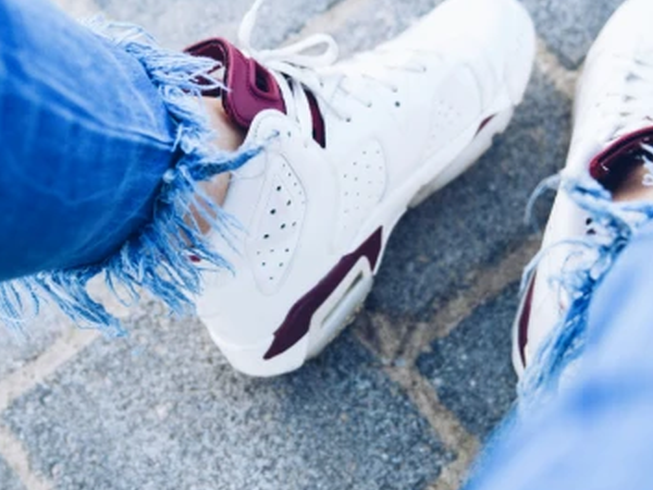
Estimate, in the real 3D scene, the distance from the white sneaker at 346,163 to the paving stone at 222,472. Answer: 20.9 cm
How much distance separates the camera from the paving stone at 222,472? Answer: 81.3 cm
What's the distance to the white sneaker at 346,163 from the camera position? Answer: 76.3 cm
